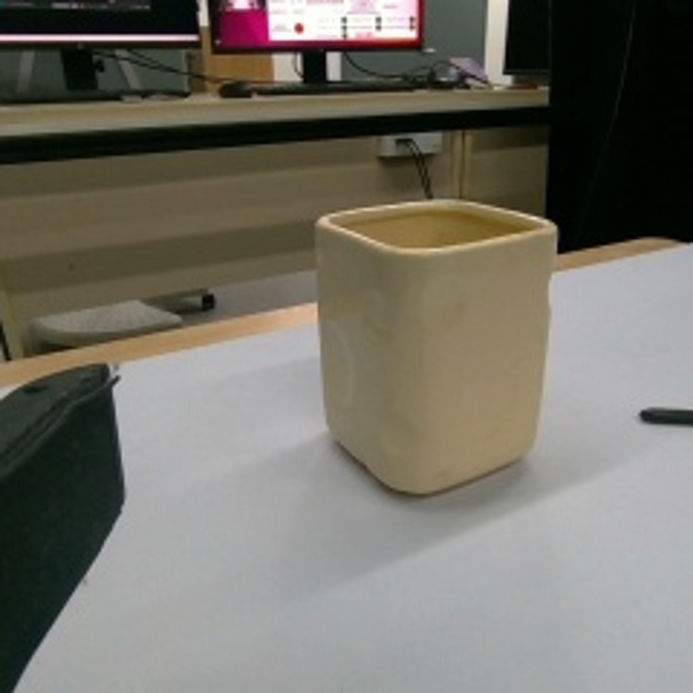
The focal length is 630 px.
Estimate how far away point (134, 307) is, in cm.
197.0
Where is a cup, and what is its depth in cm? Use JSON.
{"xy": [434, 267], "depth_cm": 22.3}
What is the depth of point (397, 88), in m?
1.707
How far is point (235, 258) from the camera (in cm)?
152.5
